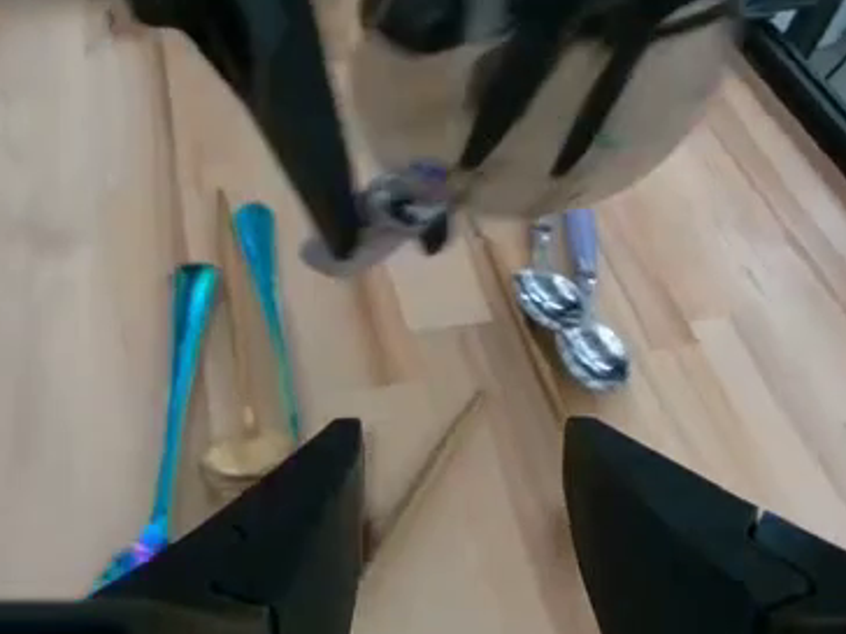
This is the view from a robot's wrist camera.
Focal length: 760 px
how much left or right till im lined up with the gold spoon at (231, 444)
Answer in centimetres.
left by 7.8 cm
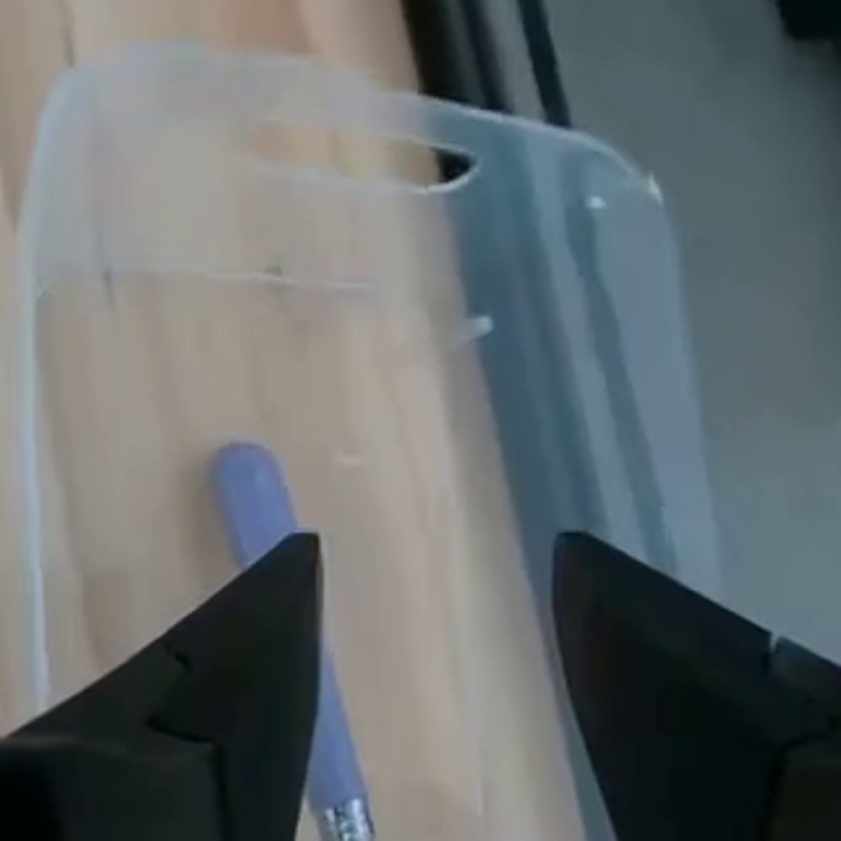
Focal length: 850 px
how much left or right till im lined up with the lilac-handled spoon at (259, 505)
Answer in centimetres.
left by 3.9 cm
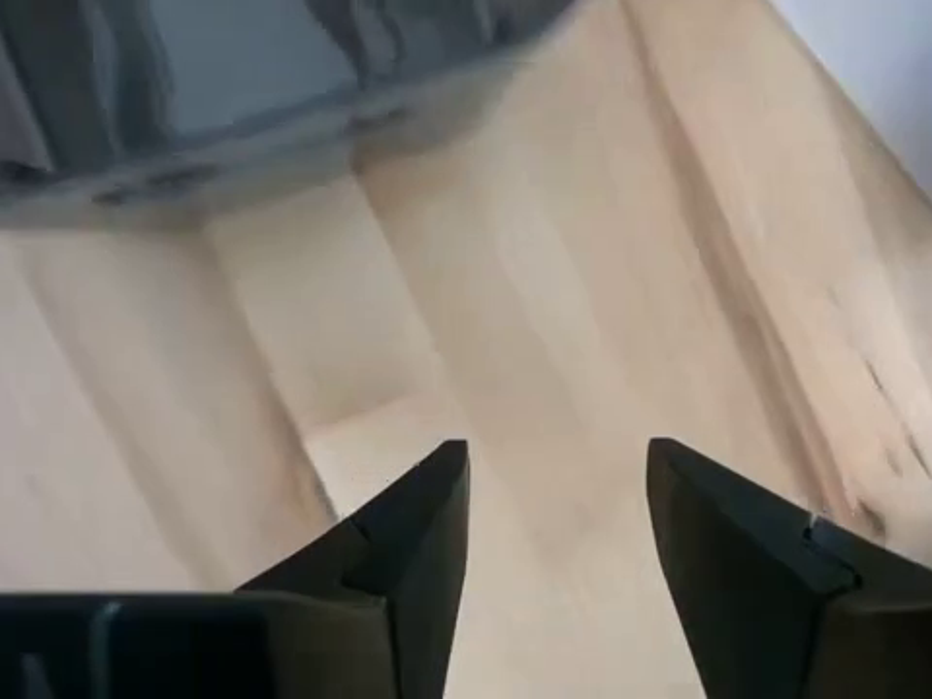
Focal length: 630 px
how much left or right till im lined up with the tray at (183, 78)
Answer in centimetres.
left by 9.5 cm
